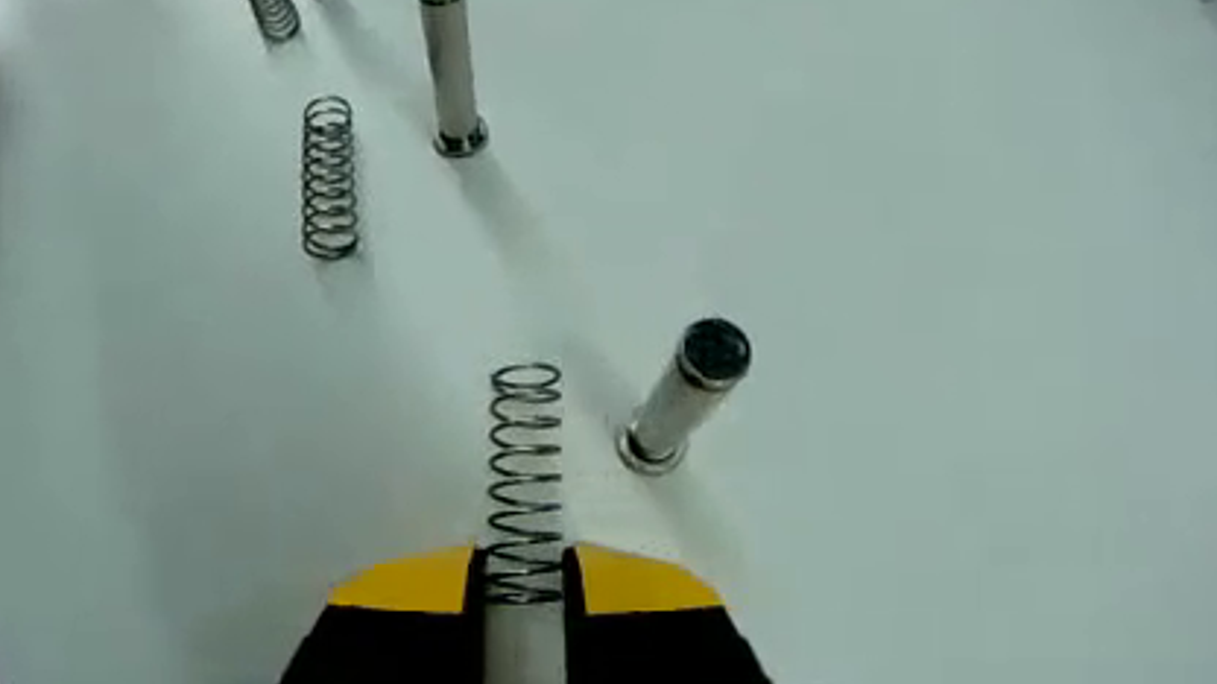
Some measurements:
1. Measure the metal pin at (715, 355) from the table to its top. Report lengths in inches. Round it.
approx. 2 inches
